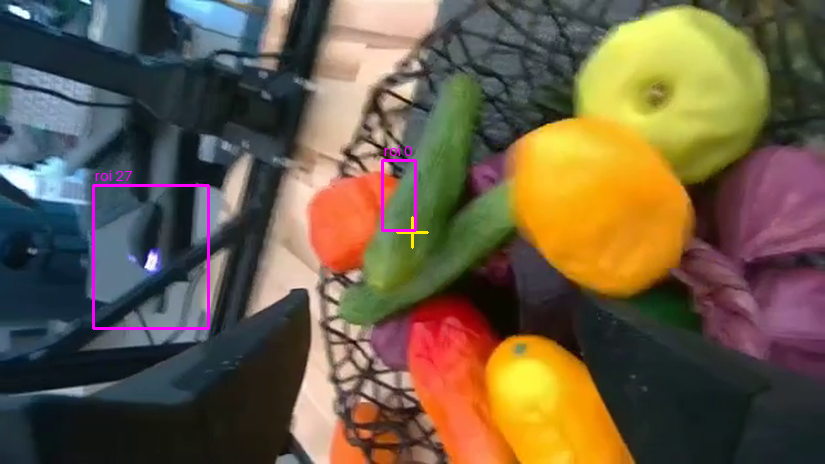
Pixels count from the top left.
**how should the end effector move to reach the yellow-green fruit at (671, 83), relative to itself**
right: 9 cm, then up: 6 cm, then forward: 8 cm

